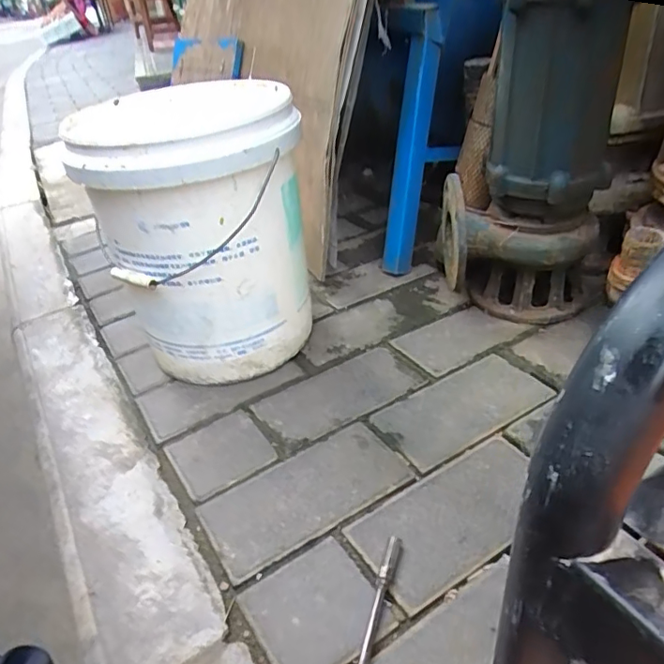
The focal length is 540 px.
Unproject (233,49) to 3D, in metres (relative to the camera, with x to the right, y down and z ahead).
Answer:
(-0.294, -0.849, 1.637)

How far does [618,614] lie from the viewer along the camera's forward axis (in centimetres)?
13.0

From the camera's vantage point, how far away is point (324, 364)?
0.864m

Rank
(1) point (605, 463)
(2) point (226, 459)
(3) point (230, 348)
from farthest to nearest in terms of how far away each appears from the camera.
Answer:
(3) point (230, 348), (2) point (226, 459), (1) point (605, 463)

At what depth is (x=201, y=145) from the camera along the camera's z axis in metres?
0.646

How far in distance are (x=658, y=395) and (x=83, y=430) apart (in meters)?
0.819

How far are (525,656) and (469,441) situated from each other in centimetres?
52.2

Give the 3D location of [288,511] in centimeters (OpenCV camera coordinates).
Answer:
(-5.0, 20.6, 62.4)

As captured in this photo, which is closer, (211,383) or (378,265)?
(211,383)

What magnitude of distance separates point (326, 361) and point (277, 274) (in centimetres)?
17.5

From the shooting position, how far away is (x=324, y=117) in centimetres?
105.5

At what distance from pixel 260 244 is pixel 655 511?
64.2cm

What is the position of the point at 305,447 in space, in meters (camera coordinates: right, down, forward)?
(-0.035, 0.150, 0.707)

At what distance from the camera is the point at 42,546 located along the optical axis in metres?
0.857

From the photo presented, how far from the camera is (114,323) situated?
3.471ft

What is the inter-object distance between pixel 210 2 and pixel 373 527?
188.5 centimetres

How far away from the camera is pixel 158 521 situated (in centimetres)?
64.0

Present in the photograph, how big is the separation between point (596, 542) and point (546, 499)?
0.052 ft

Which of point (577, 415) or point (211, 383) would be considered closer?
point (577, 415)

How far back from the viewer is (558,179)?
0.769 m

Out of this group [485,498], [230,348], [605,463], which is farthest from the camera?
[230,348]

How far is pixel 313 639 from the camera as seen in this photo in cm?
50.3

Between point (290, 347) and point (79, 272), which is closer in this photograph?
point (290, 347)
